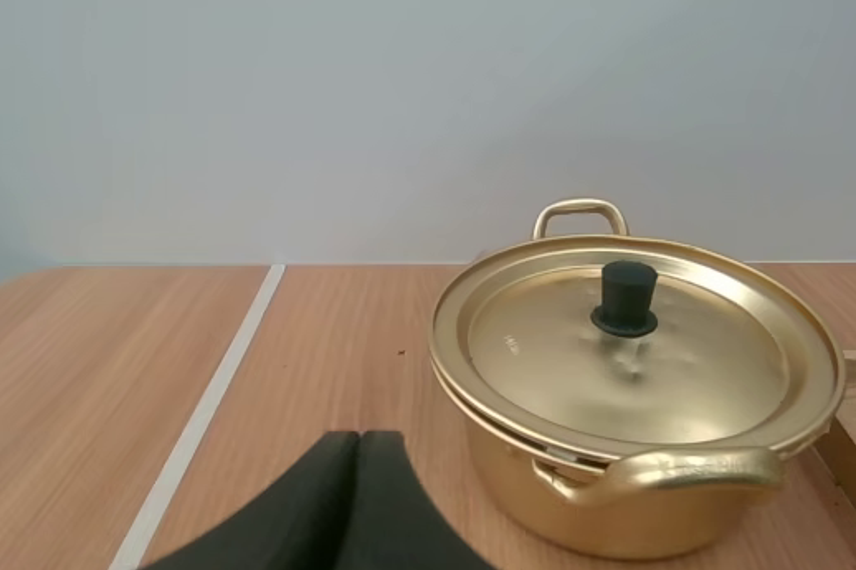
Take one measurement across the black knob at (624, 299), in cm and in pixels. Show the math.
Actual size ≈ 3.3 cm
Opposite edges: (624, 261), (624, 337)
Apparent size = 337 − 261 = 76 px
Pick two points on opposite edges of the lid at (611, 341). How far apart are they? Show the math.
Actual size ≈ 17.0 cm
Opposite edges: (462, 274), (816, 434)
Apparent size = √((816 − 462)² + (434 − 274)²) = 388 px
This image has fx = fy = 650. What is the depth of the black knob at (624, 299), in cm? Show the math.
Distance from the camera = focal length × actual size / apparent size = 650 × 3.3 / 76 = 28.2 cm
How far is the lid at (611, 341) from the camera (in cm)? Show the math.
Distance from the camera = focal length × actual size / apparent size = 650 × 17.0 / 388 = 28.5 cm
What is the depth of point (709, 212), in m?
0.461
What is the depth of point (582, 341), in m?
0.267
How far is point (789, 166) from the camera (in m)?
0.438
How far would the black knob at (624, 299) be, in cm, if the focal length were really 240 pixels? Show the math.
Distance from the camera = focal length × actual size / apparent size = 240 × 3.3 / 76 = 10.4 cm
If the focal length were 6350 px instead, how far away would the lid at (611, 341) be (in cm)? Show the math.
Distance from the camera = focal length × actual size / apparent size = 6350 × 17.0 / 388 = 278.2 cm
